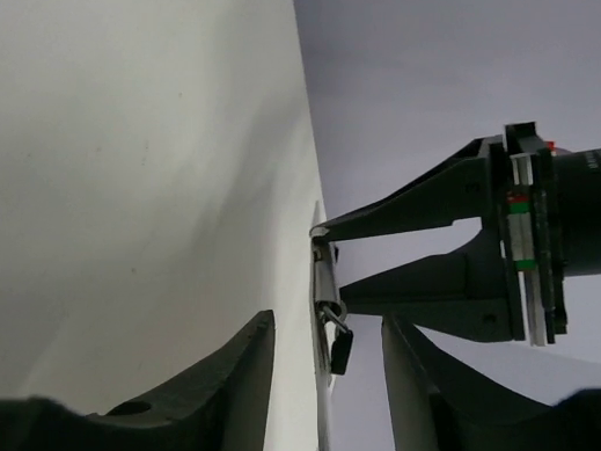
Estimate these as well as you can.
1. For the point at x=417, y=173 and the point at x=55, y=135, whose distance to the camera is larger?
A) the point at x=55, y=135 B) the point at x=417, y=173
B
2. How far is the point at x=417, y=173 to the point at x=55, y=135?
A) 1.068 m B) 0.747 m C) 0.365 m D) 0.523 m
C
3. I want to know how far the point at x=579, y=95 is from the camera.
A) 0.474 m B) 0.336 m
B
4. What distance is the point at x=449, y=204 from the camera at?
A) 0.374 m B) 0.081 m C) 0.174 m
C
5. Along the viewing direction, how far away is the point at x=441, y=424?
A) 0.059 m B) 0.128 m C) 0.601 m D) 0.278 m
A
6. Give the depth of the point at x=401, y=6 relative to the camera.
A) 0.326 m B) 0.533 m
A
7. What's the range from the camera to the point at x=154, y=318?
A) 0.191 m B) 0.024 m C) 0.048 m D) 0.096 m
A
